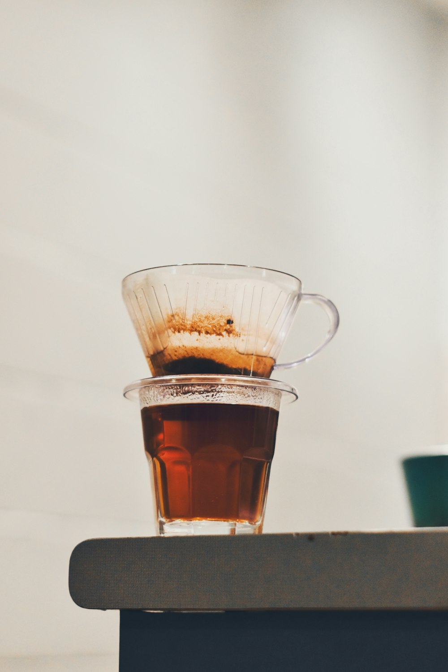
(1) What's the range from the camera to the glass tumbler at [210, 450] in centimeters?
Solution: About 68.5cm.
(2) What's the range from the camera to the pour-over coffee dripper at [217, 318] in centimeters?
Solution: About 71.0cm.
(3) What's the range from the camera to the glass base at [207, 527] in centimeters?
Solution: About 68.2cm.
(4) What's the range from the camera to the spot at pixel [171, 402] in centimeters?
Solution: About 69.0cm.
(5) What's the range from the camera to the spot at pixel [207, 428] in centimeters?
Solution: About 68.4cm.
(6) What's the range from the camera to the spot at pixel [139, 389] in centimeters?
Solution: About 70.7cm.
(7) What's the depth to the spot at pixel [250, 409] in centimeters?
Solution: About 69.3cm.
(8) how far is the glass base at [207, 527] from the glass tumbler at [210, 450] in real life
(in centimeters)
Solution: About 4.8cm.
